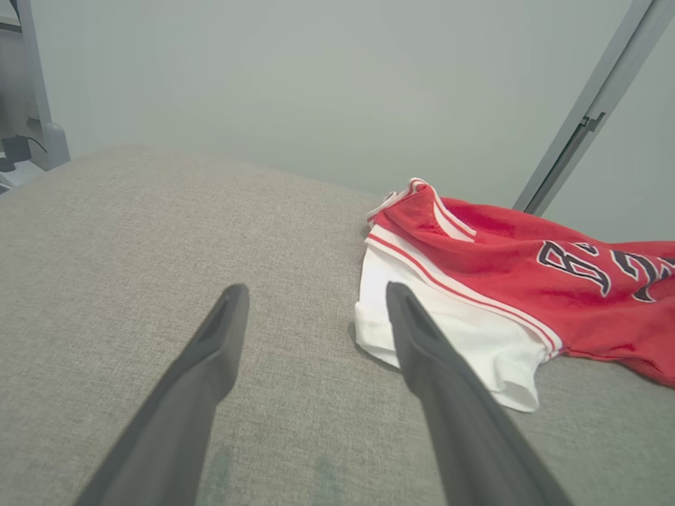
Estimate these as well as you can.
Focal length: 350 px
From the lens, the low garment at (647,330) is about 0.27 m away.
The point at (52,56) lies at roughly 0.58 m from the camera.
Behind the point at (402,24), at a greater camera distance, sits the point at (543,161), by 0.12 m.
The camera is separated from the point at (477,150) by 0.66 m.
